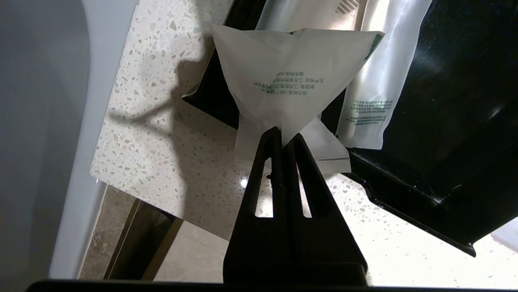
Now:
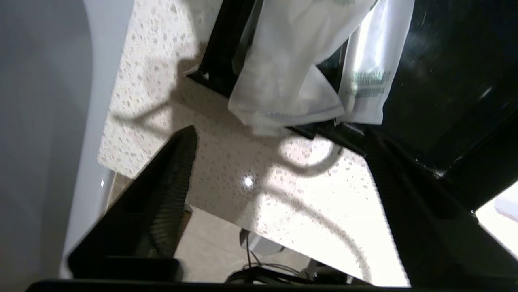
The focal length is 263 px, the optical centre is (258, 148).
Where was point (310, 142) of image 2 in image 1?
hidden
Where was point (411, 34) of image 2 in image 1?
[415, 62]
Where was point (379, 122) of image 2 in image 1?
[379, 148]
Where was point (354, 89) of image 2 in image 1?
[355, 116]
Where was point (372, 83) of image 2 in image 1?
[373, 111]
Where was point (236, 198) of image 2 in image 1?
[231, 215]
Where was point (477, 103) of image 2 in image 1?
[478, 133]
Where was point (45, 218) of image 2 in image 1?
[36, 218]
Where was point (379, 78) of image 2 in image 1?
[381, 106]
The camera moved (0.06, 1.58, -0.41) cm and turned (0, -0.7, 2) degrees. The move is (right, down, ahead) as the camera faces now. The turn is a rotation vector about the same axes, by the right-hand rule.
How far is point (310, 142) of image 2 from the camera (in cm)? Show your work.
In image 1: hidden, so can't triangulate
Estimated depth ≈ 20.9 cm
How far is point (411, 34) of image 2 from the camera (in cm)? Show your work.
In image 1: (415, 62)
Lens distortion: small
Corrected for the turn = (415, 62) rotated by (0, 0.7, -2) degrees = (416, 56)
Shift in y = 56 - 34 = 22 px
Pixels from centre = 56 - 148 = -92 px
Depth = (focal length × move down - pixels from centre × move ahead) / shift = (263 × 1.58 - (-92) × (-0.41)) / 22 = (415.54 - 37.72) / 22 = 377.82 / 22 = 17.2 cm
